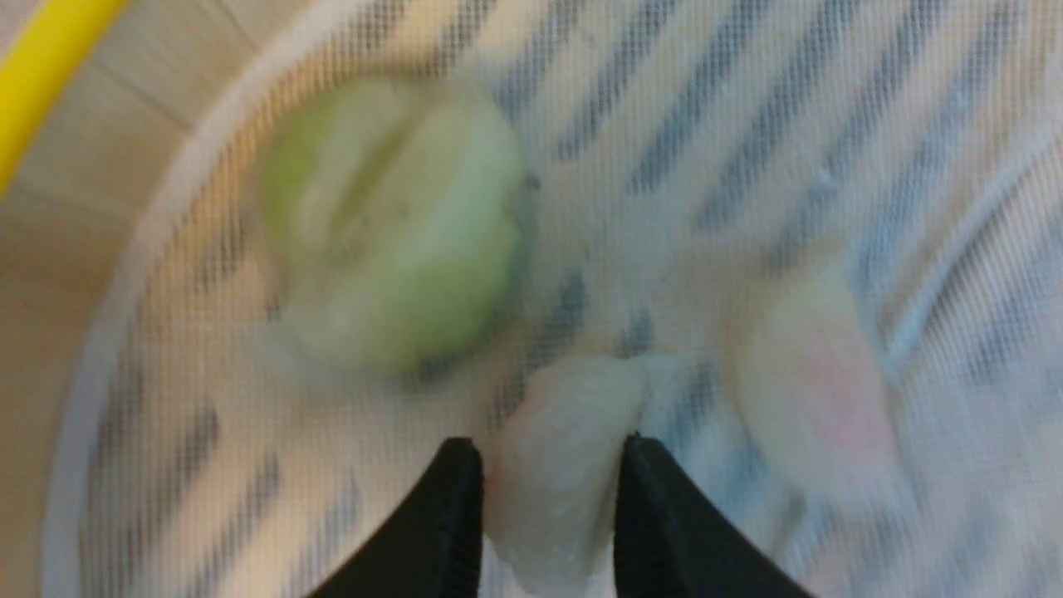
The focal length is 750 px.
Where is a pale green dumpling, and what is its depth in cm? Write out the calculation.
Location: (389, 175)
Edge pixels: (369, 80), (425, 361)
Apparent size = √((425 − 369)² + (361 − 80)²) = 287 px
Physical size ≈ 4.5 cm
Distance from the camera = focal length × physical size ÷ apparent size = 750 × 4.5 ÷ 287 = 11.8 cm
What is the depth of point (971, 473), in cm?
12.8
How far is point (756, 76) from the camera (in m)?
0.13
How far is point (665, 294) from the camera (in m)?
0.12
